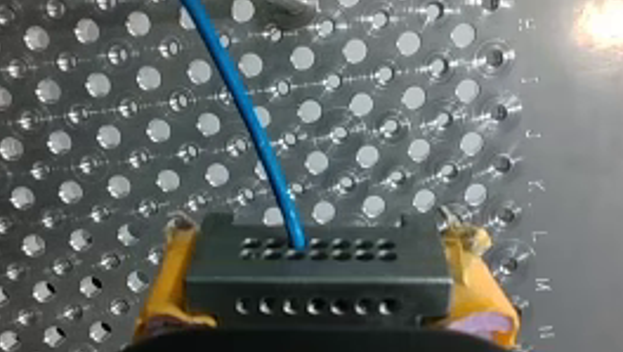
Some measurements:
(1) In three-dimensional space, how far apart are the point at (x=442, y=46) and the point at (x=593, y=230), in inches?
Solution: 4.0
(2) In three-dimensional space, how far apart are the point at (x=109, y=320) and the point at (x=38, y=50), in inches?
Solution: 4.7
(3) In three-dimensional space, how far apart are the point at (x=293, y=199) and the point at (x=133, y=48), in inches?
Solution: 3.5
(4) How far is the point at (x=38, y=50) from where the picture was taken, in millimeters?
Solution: 288
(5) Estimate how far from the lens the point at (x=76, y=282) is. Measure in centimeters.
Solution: 31.4
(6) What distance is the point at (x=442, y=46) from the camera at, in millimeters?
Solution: 294
